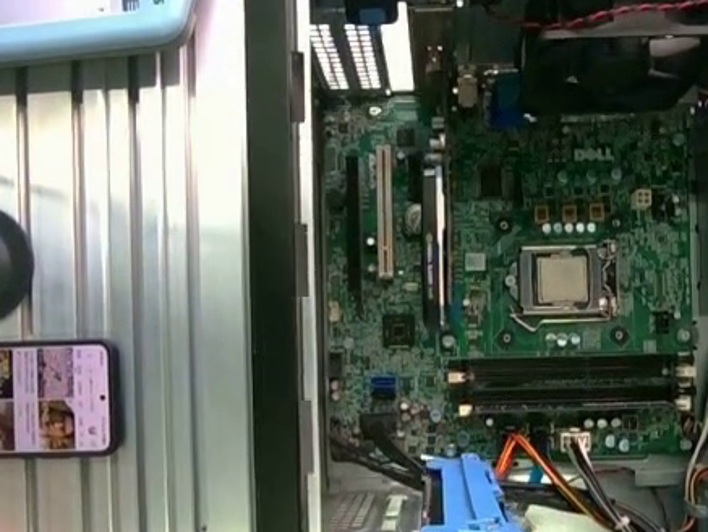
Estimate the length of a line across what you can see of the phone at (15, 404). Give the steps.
True span ≈ 7.7 cm
Opposite edges: (14, 343), (17, 455)
Span in pixels = √((17 - 14)² + (455 - 343)²) = 112 px
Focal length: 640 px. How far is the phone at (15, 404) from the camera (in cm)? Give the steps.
Depth = focal length · true span / span in pixels = 640 · 7.7 / 112 = 44.0 cm
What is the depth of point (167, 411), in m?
0.445
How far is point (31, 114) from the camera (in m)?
0.446
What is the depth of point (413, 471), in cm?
36.4
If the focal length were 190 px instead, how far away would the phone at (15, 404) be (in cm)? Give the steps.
Depth = focal length · true span / span in pixels = 190 · 7.7 / 112 = 13.1 cm
